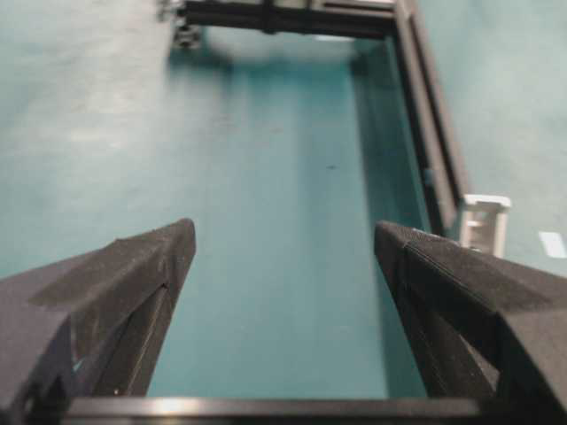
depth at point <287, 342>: 27 centimetres
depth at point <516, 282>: 11 centimetres
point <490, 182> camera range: 35 centimetres
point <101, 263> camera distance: 12 centimetres
